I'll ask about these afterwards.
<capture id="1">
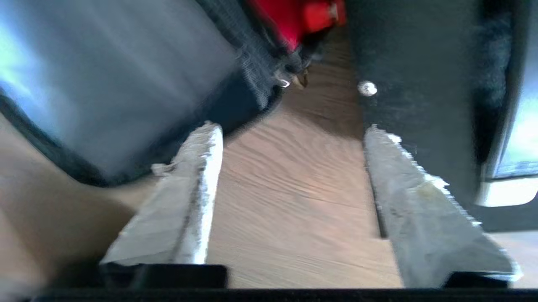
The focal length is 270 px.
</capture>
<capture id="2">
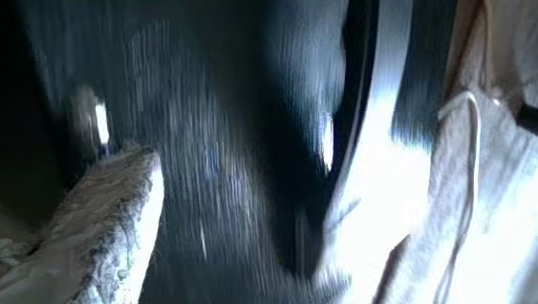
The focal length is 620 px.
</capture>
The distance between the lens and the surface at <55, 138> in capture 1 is 0.226 m.
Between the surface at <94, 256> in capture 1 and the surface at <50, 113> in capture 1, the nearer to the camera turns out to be the surface at <50, 113> in capture 1.
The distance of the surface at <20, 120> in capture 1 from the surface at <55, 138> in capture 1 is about 0.025 m.
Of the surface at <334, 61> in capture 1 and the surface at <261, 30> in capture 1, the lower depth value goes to the surface at <261, 30> in capture 1.
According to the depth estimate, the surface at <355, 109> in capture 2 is 0.174 m from the camera.
